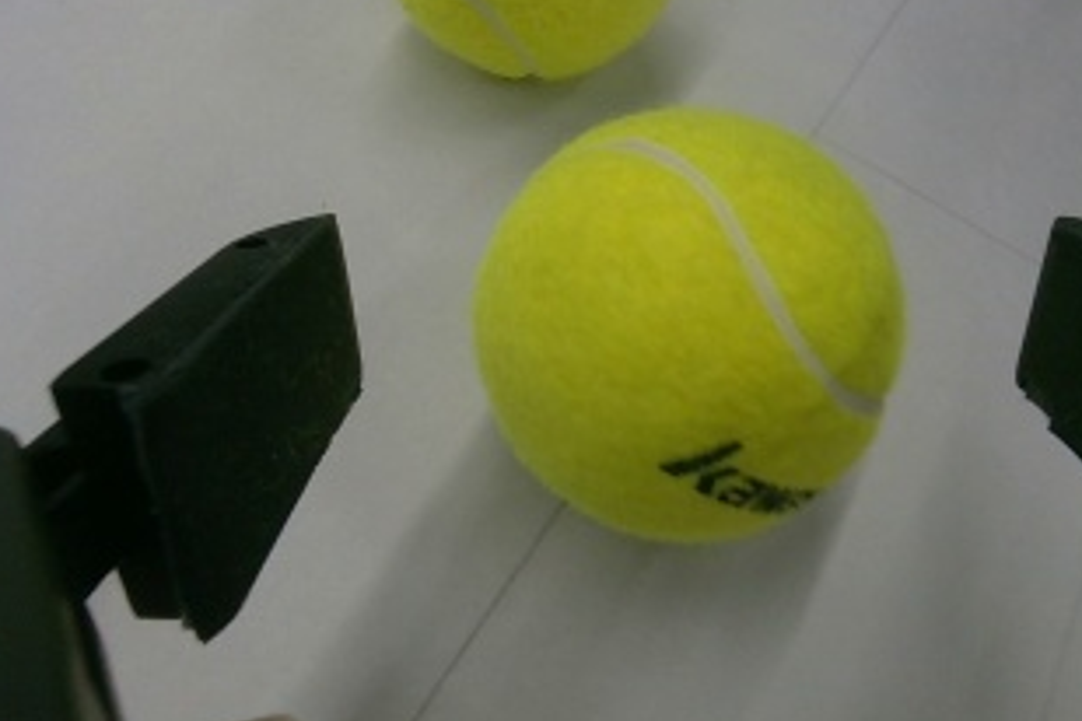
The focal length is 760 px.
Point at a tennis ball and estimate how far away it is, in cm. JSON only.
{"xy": [688, 295], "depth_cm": 9.1}
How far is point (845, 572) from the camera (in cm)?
13.9
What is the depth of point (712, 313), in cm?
9.1
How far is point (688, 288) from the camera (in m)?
0.091
